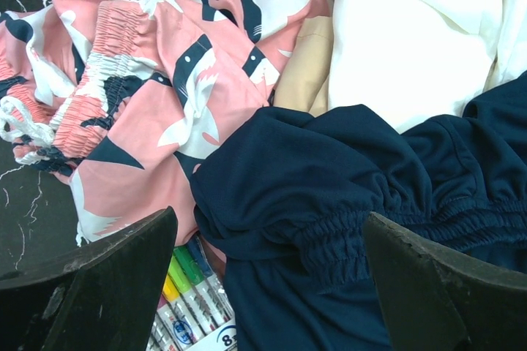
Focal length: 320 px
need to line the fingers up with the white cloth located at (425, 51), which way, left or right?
Right
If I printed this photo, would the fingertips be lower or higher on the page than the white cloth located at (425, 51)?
Lower
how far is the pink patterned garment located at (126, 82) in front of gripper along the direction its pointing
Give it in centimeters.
About 13.2cm
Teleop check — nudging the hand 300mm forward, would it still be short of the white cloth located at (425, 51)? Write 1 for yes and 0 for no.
0
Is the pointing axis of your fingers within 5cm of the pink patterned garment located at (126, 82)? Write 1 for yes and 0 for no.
0
